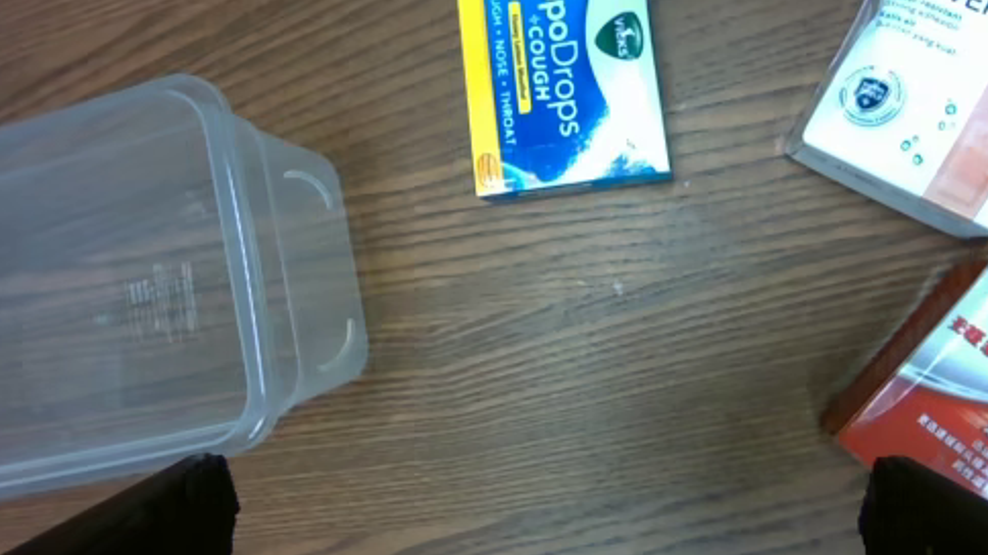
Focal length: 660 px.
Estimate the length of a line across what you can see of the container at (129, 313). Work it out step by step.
Real span ~ 13.3 cm
Edges: (70, 108), (138, 469)
Span in the image = sqrt((138 - 70)**2 + (469 - 108)**2) = 367 px
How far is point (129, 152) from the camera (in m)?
0.285
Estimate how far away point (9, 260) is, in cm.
36.2
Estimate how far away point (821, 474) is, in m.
0.270
